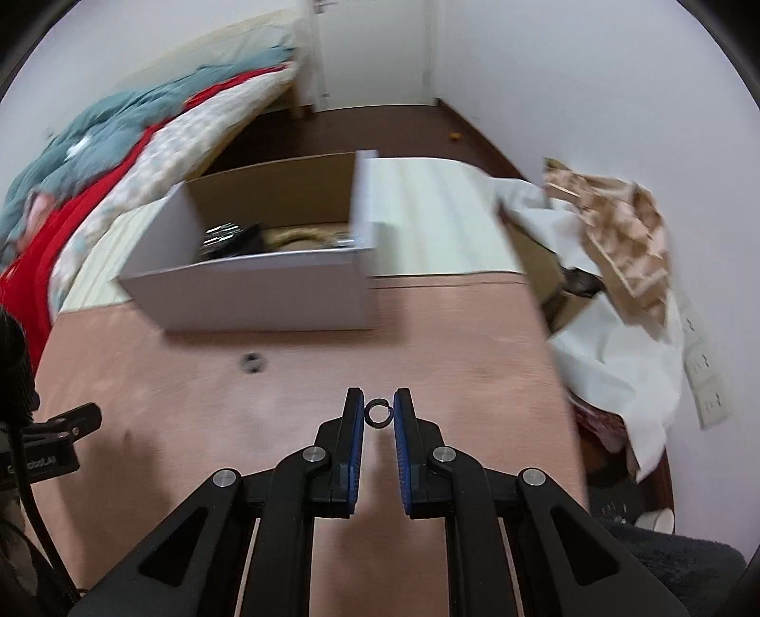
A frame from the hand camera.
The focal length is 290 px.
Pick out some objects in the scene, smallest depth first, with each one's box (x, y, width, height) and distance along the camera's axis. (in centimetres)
white cardboard box: [118, 151, 259, 181], 15.7 cm
small metal nut: [240, 352, 26, 22], 18.1 cm
black plastic object: [206, 223, 62, 37], 22.8 cm

